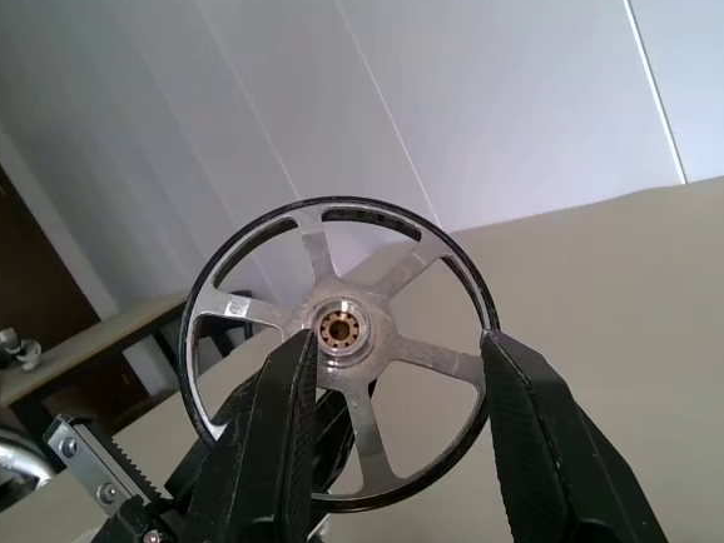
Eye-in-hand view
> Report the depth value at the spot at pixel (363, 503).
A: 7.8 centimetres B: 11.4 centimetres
B
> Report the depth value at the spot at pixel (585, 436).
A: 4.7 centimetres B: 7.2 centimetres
B
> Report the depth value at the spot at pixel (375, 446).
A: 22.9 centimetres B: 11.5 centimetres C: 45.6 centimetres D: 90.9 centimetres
B
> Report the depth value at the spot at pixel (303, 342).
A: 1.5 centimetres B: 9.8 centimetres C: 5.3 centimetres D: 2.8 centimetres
B
